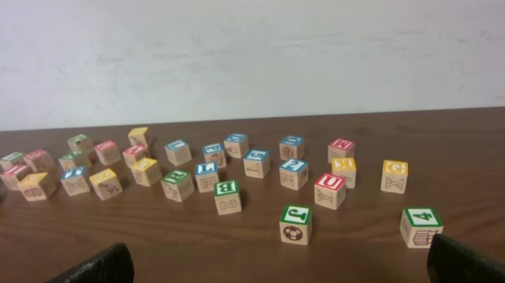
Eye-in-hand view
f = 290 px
> What's the grasp width for the block at pixel column 421, row 224?
Approx. 4.2 cm
> width of the cube at pixel column 227, row 191?
Approx. 2.9 cm
> Give me the range from the camera to the block at pixel column 421, row 224.
Approx. 29.1 cm
> Camera distance of the cube at pixel column 227, row 191?
Approx. 36.3 cm
> Estimate the physical length of the cube at pixel column 227, row 191 from the picture.
Approx. 4.1 cm
